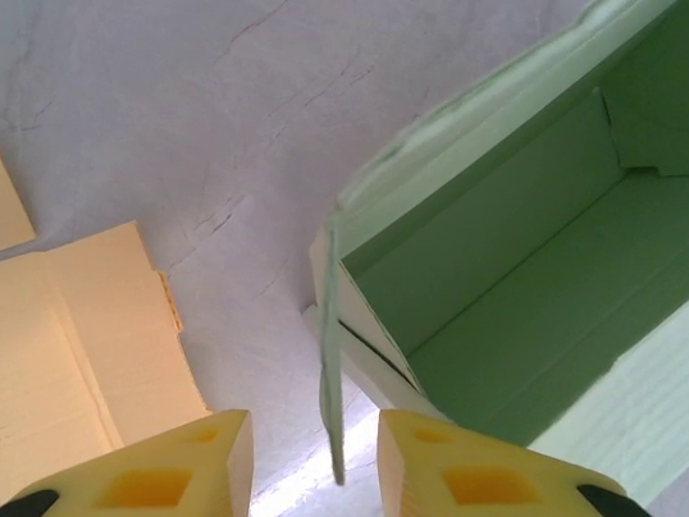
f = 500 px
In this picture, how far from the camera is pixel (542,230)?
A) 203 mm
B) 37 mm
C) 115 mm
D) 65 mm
A

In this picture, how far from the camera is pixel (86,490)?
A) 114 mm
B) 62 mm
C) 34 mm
B

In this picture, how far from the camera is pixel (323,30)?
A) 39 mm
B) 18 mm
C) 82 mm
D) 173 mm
D

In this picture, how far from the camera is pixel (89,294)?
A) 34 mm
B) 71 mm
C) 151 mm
C

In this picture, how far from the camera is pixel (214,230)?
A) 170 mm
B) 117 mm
A

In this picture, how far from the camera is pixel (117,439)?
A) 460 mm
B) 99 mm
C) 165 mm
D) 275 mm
C

